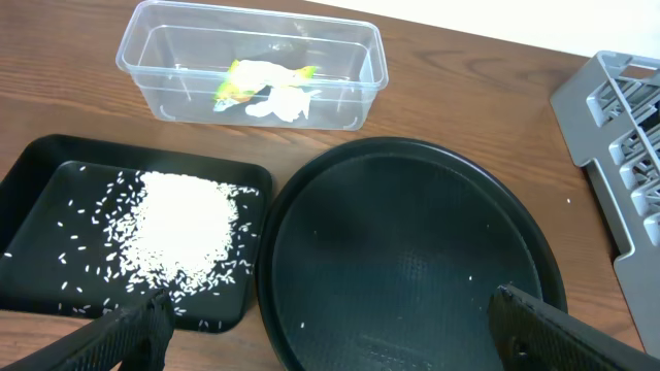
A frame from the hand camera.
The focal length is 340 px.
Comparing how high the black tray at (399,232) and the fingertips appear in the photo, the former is higher.
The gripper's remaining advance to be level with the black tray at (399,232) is 28.3 centimetres.
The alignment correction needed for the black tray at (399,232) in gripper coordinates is 8.4 centimetres to the right and 16.6 centimetres down.
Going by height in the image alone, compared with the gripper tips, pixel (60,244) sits higher.
